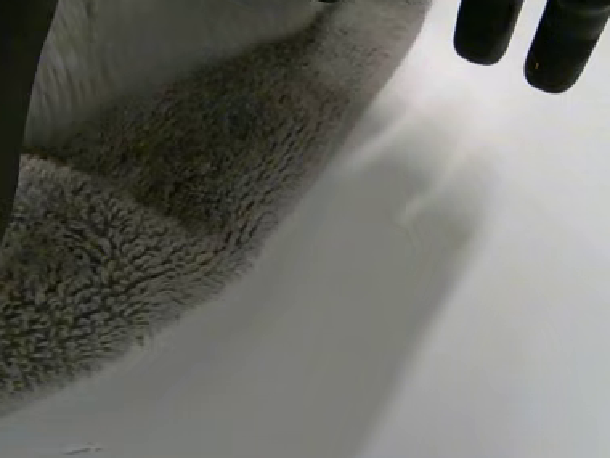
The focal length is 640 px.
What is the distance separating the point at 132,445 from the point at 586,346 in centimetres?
13.9

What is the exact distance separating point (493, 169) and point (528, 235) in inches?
1.16

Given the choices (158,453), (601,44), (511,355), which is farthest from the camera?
(601,44)

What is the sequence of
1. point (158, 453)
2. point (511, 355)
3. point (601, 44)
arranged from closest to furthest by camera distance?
point (158, 453) < point (511, 355) < point (601, 44)

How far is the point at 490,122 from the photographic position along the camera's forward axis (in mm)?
251

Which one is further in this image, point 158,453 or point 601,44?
point 601,44

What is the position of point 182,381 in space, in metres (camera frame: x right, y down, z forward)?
(-0.029, 0.036, 0.148)

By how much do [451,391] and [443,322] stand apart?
20mm

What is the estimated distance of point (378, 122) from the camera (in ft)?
0.737

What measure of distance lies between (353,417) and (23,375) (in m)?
0.078

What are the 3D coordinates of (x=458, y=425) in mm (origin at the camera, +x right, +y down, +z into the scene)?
(40, 51, 167)

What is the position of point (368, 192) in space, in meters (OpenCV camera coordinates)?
(0.020, -0.012, 0.204)

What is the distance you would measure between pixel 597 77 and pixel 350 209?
18.0 cm

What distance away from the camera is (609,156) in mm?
267

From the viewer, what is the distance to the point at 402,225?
7.89 inches

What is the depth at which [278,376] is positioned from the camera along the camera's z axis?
157 mm

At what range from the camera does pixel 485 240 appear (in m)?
0.210

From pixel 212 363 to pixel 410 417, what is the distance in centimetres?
5.3

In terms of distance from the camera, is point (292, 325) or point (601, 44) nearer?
point (292, 325)

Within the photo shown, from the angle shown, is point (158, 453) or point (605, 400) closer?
point (158, 453)

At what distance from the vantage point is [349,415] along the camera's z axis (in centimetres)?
15.8

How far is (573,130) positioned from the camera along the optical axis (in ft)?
0.883

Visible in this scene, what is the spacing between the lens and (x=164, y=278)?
16.0cm
